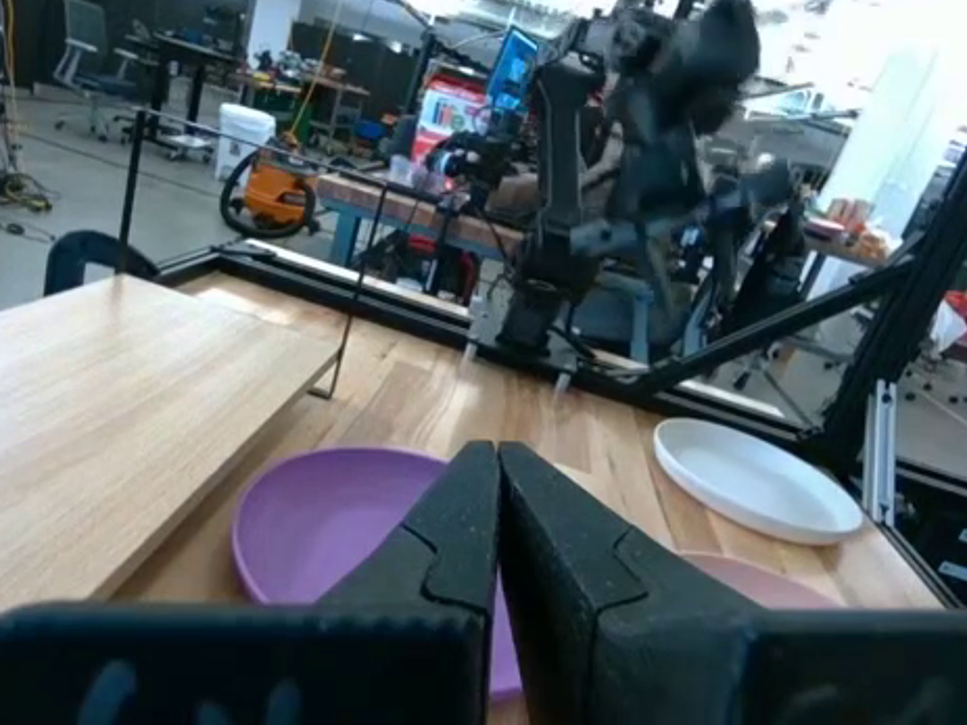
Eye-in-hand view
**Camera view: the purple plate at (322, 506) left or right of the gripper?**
left

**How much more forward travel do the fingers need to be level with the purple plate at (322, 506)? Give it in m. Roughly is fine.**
0.25

